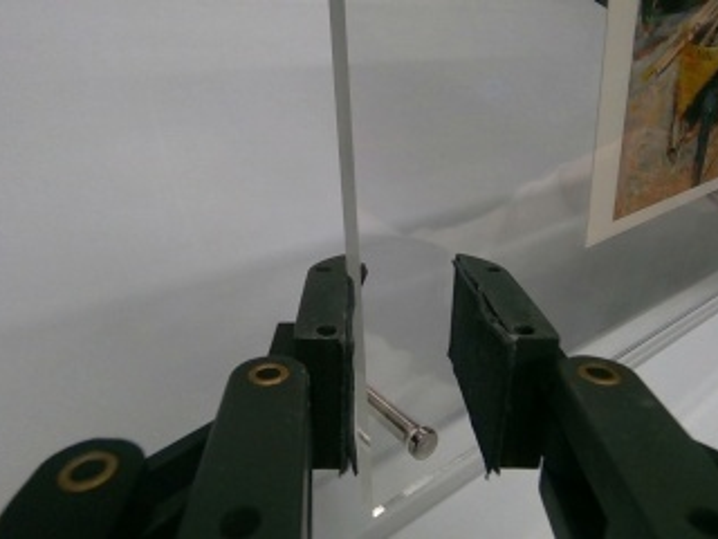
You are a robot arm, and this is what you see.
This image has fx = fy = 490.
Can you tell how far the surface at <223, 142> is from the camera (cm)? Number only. 22.3
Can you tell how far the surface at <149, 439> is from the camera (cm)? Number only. 13.2
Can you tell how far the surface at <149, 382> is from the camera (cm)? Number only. 14.2
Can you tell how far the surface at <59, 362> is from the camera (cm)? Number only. 13.9
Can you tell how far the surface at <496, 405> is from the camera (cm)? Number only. 8.1
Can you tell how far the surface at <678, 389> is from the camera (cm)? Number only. 19.6
